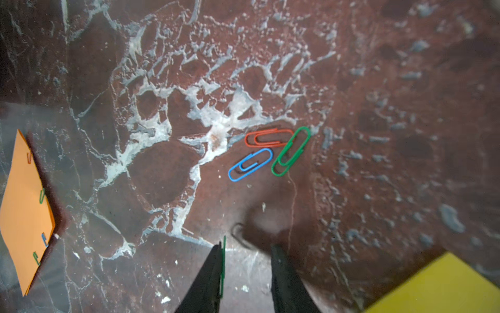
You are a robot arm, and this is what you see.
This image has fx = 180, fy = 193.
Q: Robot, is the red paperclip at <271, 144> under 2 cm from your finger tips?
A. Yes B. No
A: B. No
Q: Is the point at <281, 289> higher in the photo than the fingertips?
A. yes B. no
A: B. no
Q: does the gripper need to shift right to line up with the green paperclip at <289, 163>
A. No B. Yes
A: B. Yes
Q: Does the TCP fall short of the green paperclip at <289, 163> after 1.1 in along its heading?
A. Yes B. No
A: B. No
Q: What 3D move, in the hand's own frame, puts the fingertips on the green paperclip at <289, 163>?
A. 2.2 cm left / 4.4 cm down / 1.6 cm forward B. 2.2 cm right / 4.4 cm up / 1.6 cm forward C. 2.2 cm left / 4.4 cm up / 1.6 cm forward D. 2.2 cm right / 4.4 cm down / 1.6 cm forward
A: B. 2.2 cm right / 4.4 cm up / 1.6 cm forward
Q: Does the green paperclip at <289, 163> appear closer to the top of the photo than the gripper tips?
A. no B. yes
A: B. yes
